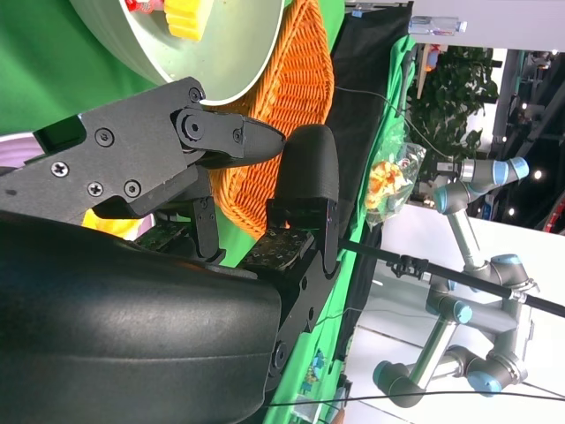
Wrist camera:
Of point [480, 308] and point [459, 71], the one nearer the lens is point [480, 308].
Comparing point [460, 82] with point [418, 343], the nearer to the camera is point [418, 343].
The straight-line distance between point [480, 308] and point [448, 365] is 0.28 meters.
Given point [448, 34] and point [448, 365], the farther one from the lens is point [448, 365].
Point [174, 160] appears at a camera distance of 0.11 meters.
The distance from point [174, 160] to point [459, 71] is 4.74 meters.
